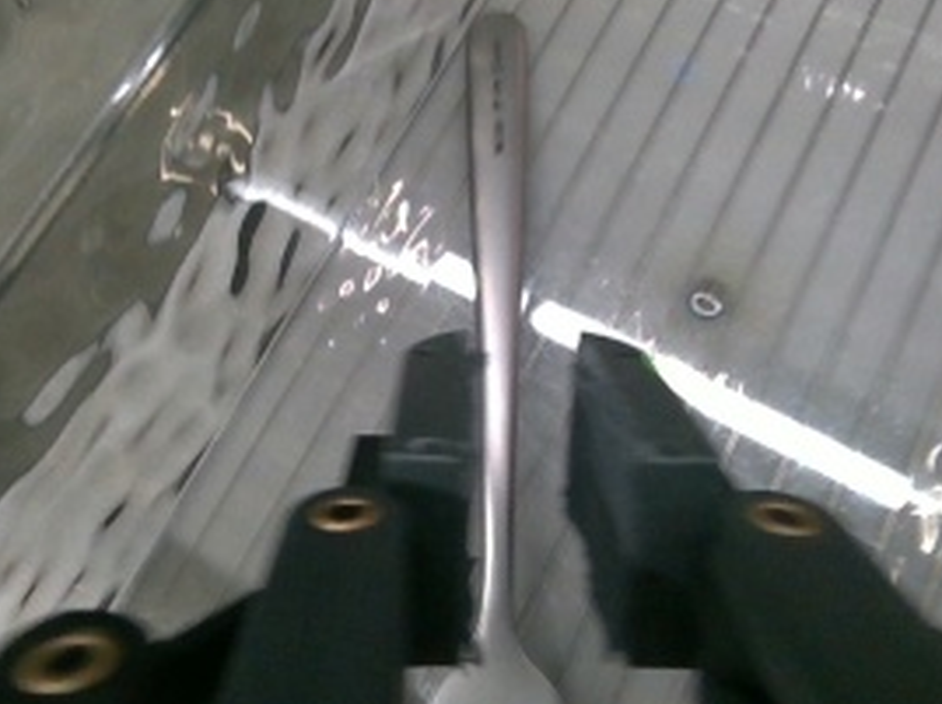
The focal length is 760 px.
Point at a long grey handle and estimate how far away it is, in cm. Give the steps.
Location: (499, 36)
Edge pixels: (496, 15), (507, 628)
Span in the image = sqrt((507 - 496)^2 + (628 - 15)^2) = 613 px
Real span: about 13.0 cm
Depth = focal length * real span / span in the image = 760 * 13.0 / 613 = 16.1 cm
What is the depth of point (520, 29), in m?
0.171
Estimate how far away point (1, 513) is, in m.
0.103
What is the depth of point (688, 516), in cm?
7.2
